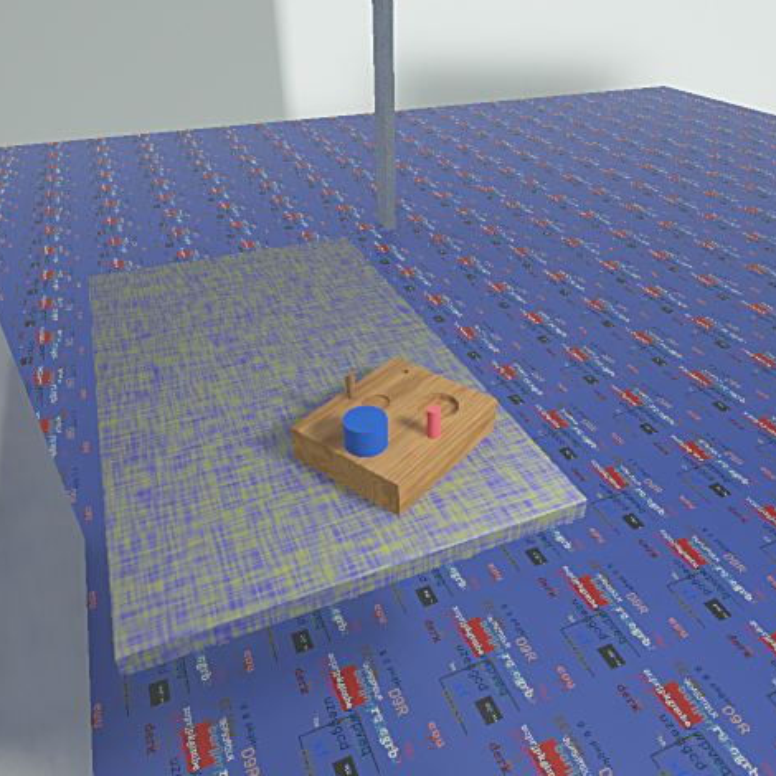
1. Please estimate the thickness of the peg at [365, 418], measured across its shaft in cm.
Approx. 5.1 centimetres
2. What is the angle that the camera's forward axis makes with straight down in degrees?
Approx. 55°
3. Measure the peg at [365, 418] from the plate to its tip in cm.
Approx. 3.5 centimetres
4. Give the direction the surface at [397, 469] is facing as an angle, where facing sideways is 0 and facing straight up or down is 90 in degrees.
Approx. 90°
